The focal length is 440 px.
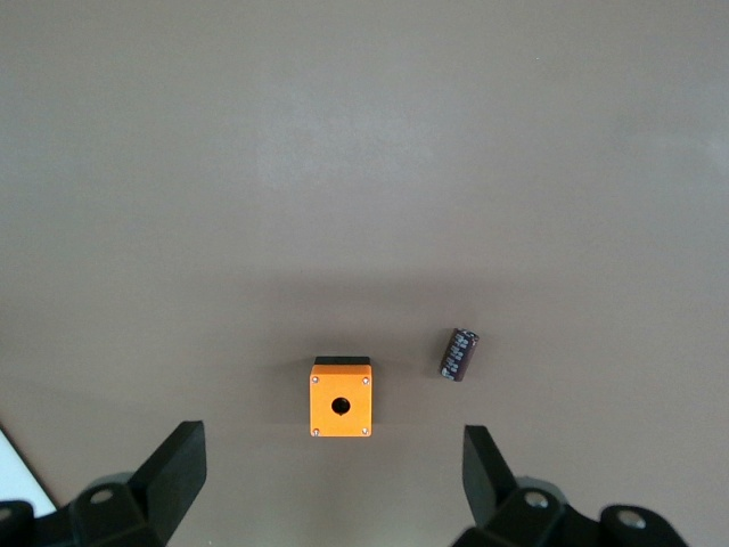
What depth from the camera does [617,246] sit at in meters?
0.552

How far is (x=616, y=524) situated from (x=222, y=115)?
53.5cm

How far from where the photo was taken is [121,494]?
110 mm

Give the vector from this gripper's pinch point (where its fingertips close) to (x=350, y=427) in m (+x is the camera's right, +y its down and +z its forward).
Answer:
(-0.009, 0.121, 0.357)

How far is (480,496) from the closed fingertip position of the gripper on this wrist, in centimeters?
5.6

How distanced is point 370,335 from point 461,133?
10.71 inches

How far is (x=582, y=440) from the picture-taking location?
597 millimetres

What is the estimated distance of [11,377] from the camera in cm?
56.5

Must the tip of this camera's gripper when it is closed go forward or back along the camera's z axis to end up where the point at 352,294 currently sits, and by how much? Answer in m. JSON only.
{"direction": "forward", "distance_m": 0.392}

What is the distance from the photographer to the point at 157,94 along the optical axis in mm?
511

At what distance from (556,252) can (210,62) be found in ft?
1.558

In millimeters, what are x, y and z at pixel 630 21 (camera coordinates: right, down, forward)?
(306, -295, 507)

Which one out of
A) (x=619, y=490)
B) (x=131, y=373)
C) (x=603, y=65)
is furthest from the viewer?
(x=619, y=490)

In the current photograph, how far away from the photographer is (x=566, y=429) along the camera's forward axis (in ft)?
1.948

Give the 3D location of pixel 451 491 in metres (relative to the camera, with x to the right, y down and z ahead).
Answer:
(0.116, 0.299, 0.606)

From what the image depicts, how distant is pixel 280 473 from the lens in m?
0.596

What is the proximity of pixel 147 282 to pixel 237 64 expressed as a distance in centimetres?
28.5

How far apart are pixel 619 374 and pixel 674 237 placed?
0.622ft

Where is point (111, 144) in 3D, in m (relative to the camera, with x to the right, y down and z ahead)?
(-0.305, -0.156, 0.519)

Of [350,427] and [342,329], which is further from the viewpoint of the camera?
[342,329]

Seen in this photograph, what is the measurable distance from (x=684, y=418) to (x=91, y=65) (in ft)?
2.865

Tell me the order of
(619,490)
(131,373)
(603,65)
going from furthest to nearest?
(619,490), (131,373), (603,65)

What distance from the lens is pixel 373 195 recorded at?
536 millimetres

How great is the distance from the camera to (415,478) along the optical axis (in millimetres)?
601

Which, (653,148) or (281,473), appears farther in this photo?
(281,473)

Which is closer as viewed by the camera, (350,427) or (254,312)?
(350,427)

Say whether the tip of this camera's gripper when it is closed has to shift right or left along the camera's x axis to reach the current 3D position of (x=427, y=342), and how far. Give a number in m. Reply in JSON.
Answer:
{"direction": "right", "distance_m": 0.088}
